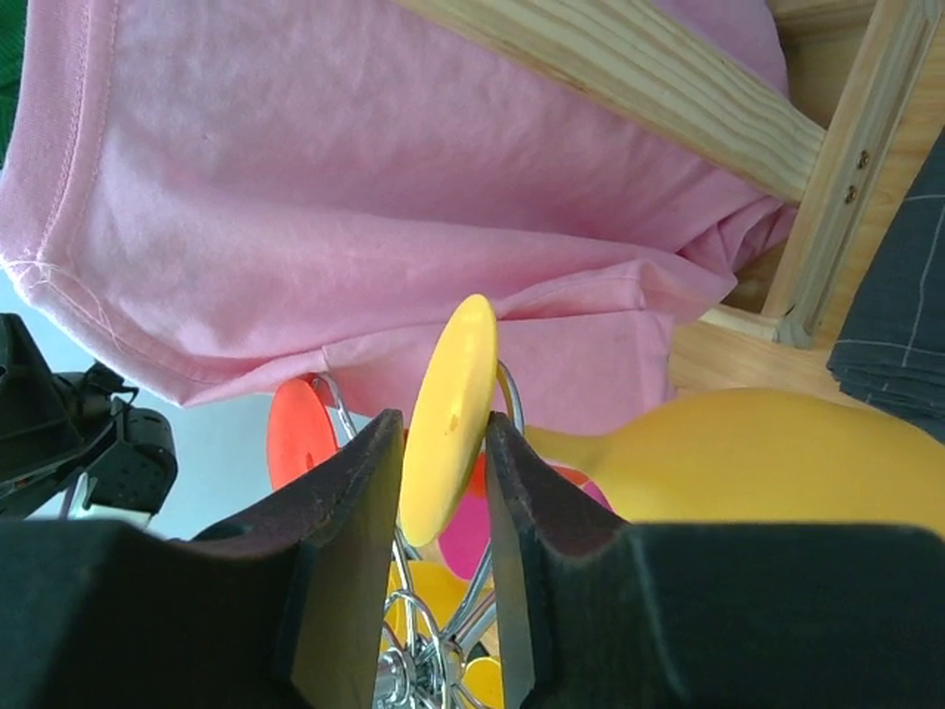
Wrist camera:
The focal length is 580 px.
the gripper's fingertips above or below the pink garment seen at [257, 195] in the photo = Below.
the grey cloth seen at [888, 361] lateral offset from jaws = Right 27 cm.
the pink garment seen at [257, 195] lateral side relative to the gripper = Left.
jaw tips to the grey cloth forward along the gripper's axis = 14 cm.
